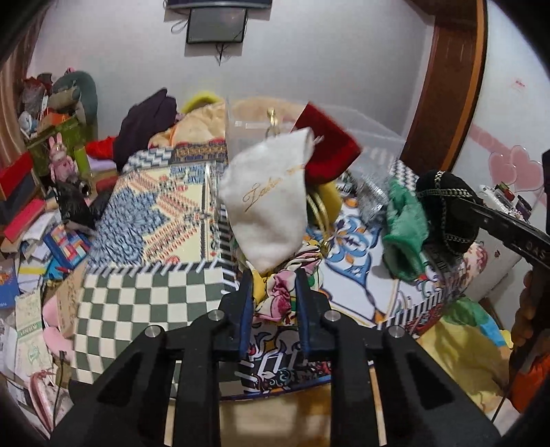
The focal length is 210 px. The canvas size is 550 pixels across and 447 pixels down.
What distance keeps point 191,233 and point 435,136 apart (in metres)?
2.360

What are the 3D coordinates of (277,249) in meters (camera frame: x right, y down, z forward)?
(0.001, 0.017, 0.132)

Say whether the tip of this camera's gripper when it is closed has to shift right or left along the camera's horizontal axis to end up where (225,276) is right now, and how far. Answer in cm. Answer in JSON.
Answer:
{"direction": "left", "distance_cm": 3.8}

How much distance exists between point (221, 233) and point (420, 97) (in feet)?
8.456

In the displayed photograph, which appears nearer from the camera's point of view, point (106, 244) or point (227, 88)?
point (106, 244)

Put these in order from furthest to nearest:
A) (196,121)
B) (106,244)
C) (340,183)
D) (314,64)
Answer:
(314,64)
(196,121)
(340,183)
(106,244)

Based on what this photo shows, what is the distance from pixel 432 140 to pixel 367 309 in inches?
91.06

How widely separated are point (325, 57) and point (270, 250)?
180.9 cm

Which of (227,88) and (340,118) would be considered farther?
(227,88)

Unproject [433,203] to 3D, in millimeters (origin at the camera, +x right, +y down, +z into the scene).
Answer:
(154, -19, 163)

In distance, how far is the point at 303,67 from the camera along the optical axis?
51.85 inches

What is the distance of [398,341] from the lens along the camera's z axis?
0.057 metres

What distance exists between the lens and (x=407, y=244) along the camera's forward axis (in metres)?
0.149

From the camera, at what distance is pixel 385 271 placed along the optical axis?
171mm

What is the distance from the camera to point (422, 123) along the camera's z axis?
5.505 ft

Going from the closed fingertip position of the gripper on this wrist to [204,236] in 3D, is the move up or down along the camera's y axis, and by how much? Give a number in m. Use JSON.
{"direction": "up", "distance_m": 0.022}

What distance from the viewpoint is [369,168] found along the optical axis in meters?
0.247

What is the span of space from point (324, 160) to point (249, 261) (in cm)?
10.7

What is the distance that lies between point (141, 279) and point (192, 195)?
4.48 inches

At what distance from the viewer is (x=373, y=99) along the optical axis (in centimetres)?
162.5

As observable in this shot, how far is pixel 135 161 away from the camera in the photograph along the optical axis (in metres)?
0.279

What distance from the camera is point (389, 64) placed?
4.500ft

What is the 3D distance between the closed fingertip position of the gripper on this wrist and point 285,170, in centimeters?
7.0

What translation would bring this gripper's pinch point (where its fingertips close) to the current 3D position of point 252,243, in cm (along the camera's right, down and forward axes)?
(-1.4, -2.1, 0.5)

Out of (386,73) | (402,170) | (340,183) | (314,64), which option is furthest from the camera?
(386,73)

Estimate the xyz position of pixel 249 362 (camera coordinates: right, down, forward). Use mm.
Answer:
(-16, 89, 111)
